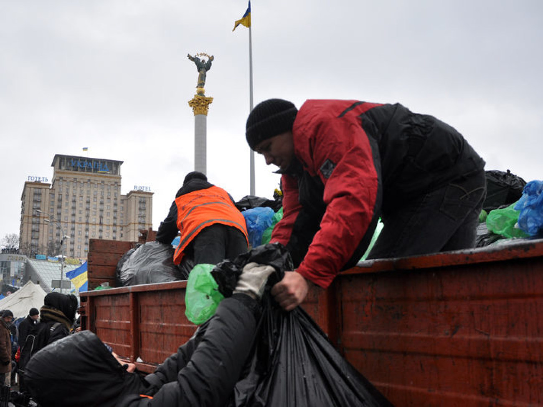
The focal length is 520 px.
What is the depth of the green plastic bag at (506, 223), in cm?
376.2
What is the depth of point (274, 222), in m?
5.242
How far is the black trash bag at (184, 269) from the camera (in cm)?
470.3
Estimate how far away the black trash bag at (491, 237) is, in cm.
397.5
